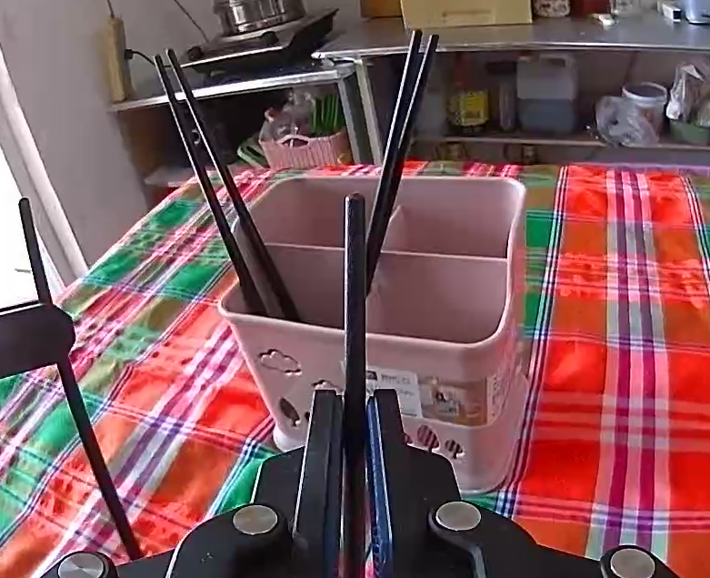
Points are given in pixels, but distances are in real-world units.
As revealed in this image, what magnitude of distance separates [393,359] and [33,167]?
1.40 m

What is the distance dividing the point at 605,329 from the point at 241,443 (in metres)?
0.26

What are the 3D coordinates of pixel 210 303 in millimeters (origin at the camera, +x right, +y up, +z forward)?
(-128, -13, 487)

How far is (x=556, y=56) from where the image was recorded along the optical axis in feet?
4.26

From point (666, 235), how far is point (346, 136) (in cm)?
96.9

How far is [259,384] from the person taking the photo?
31.6 cm

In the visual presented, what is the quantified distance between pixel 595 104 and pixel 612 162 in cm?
17.1

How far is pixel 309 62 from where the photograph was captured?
126.1 cm

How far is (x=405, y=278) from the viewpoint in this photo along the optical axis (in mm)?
281

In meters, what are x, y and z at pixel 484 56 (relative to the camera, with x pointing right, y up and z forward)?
(0.350, 0.622, 1.391)

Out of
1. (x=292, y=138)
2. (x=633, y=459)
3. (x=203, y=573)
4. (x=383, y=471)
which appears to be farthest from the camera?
(x=292, y=138)

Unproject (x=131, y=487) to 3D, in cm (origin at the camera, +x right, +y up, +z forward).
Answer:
(-14.6, -13.1, 33.0)

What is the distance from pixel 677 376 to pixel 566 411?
0.266 ft

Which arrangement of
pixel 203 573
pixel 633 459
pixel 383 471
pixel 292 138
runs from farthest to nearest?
1. pixel 292 138
2. pixel 633 459
3. pixel 383 471
4. pixel 203 573

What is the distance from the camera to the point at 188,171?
1.60m

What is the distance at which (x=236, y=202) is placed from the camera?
295mm

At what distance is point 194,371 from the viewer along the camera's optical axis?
41.2 cm

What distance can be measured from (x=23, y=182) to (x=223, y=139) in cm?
58.5

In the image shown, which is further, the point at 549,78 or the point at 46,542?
the point at 549,78

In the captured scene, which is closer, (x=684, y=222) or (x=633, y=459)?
(x=633, y=459)

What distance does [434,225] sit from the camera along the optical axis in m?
0.31

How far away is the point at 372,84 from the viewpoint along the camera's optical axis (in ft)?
4.04

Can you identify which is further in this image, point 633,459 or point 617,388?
point 617,388
